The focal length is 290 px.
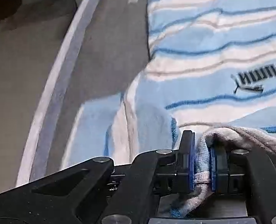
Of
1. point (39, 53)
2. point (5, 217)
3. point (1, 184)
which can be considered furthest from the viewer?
point (39, 53)

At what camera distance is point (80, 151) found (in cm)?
18.9

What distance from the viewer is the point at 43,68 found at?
160.1cm

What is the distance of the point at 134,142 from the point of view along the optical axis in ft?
0.603

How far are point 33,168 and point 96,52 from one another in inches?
6.14

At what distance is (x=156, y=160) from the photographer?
107 millimetres

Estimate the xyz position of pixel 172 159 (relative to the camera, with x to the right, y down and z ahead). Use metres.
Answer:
(0.013, 0.019, 0.112)

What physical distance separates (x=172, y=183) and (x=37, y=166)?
0.527 feet

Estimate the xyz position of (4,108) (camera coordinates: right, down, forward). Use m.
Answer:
(-0.725, 0.004, 1.446)

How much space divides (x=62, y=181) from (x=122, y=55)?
23.7 centimetres

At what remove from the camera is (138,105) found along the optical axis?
0.205 metres

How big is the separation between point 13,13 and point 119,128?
8.279 feet

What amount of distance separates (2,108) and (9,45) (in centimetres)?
68.0

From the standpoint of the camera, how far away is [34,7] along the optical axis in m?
2.272

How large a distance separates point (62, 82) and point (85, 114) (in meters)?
0.105

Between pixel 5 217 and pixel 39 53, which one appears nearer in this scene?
pixel 5 217

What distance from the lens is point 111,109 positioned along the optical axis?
0.692ft

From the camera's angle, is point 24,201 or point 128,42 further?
point 128,42

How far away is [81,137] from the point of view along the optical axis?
0.647ft

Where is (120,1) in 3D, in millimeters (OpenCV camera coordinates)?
(-31, -162, 412)

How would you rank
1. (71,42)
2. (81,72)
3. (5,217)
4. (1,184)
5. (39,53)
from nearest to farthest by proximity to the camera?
(5,217) < (81,72) < (71,42) < (1,184) < (39,53)

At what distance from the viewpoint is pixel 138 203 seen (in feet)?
0.251
